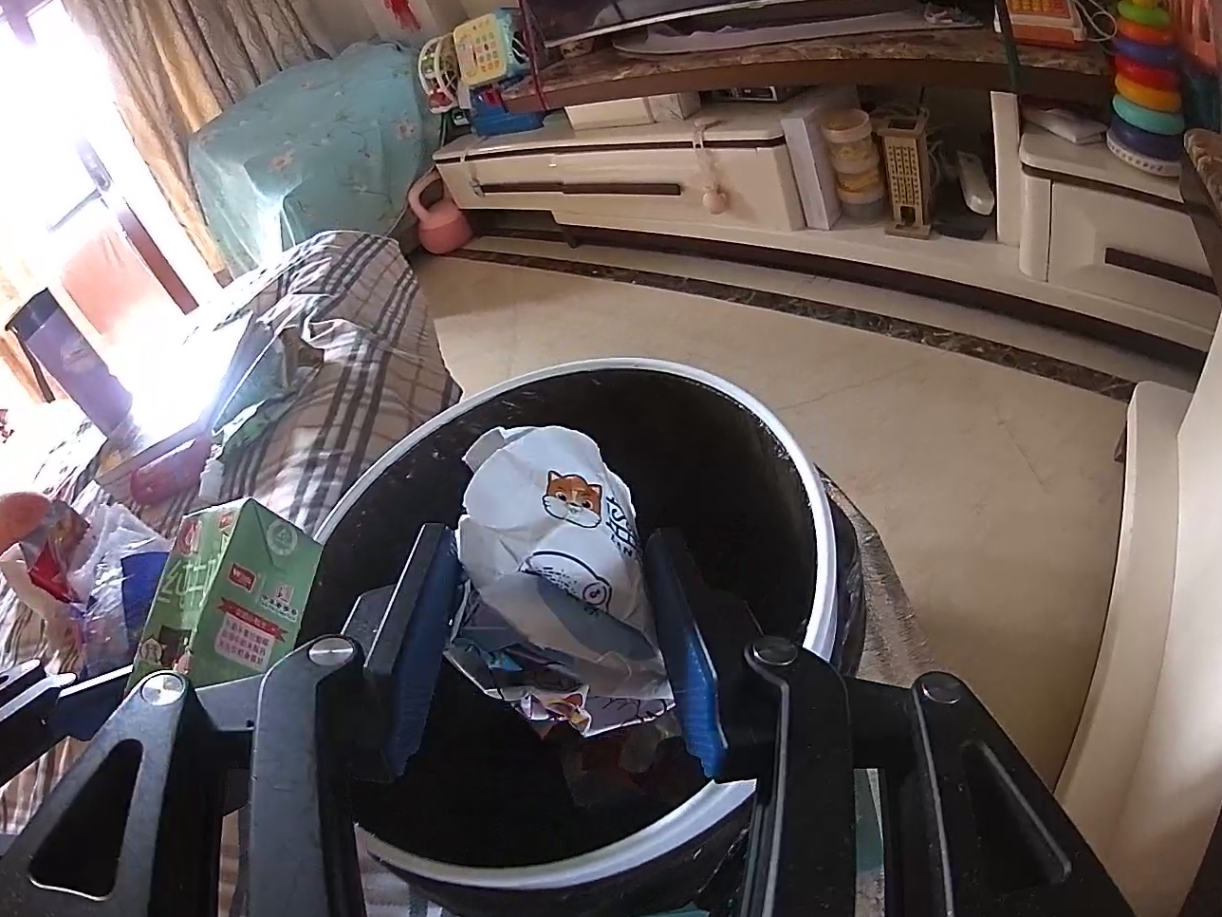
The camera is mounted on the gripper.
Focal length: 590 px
Input: Edge to edge, how wide is the crumpled white wrapper?
Options: 3.1 cm | 6.8 cm | 1.4 cm
Output: 3.1 cm
Input: Tell me which of the crumpled white wrapper and the bin sits nearer to the lens.
Options: the crumpled white wrapper | the bin
Output: the crumpled white wrapper
Input: Distance of the crumpled white wrapper at (562, 546) relative to the bin at (808, 487)?
Options: 54.7 cm | 16.3 cm | 29.9 cm | 8.9 cm
Output: 8.9 cm
